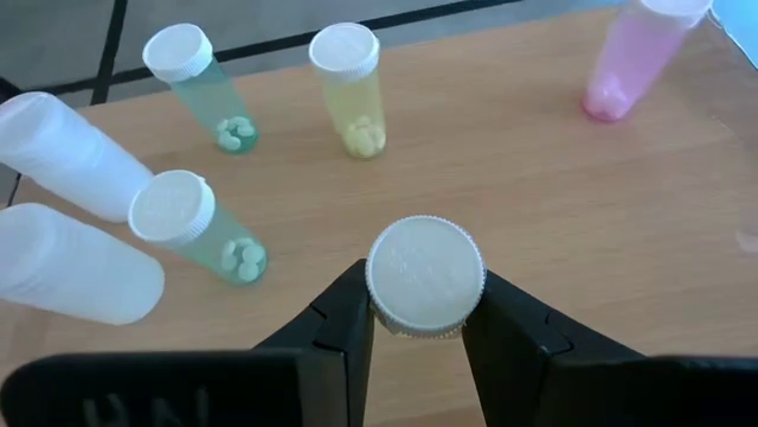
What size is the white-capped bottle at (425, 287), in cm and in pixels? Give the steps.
Real span ≈ 2.8 cm
Edge pixels: (425, 216), (425, 337)
Apparent span = 337 - 216 = 121 px
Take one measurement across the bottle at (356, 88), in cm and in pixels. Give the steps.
Real span ≈ 2.4 cm
Edge pixels: (324, 100), (378, 81)
Apparent span = sqrt((378 - 324)^2 + (100 - 81)^2) = 57 px
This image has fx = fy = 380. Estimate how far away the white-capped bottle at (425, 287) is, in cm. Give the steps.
Distance = focal length * real span / apparent span = 380 * 2.8 / 121 = 8.8 cm
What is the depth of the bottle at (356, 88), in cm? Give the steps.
Distance = focal length * real span / apparent span = 380 * 2.4 / 57 = 16.0 cm
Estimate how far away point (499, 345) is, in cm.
7.4
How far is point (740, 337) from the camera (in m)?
0.14
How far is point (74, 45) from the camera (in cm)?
186.1
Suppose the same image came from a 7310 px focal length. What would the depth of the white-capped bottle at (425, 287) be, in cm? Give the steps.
Distance = focal length * real span / apparent span = 7310 * 2.8 / 121 = 169.2 cm
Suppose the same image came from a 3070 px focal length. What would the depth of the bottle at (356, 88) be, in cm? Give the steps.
Distance = focal length * real span / apparent span = 3070 * 2.4 / 57 = 129.3 cm
